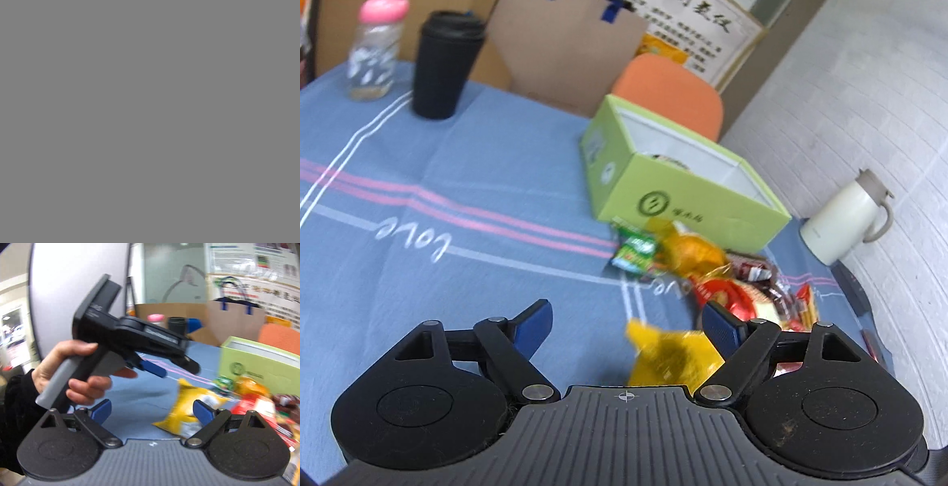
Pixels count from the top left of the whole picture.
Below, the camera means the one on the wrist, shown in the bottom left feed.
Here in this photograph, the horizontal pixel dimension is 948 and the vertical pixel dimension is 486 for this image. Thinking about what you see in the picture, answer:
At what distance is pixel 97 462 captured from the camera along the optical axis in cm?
4.0

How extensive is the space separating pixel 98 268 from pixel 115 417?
794 millimetres

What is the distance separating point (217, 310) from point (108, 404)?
0.978 metres

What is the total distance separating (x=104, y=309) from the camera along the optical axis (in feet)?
0.505

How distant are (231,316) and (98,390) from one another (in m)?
0.942

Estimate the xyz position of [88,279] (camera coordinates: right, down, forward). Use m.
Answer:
(-0.373, -0.496, 0.603)

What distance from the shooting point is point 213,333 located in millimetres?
919

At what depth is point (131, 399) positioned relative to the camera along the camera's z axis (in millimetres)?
303

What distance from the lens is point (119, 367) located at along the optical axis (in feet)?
0.621

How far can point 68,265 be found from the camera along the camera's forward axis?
1.623 ft

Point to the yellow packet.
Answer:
[190, 409]

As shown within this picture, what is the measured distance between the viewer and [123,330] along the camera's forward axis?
0.148 m

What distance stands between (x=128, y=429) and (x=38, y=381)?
0.176 metres

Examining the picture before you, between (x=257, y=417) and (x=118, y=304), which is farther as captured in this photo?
(x=118, y=304)

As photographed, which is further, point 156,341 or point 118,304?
point 118,304

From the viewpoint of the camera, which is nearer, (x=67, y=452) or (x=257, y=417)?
(x=67, y=452)

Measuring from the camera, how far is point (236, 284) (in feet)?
2.787

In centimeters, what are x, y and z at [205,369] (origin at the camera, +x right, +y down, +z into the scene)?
(15.8, 0.6, 41.3)
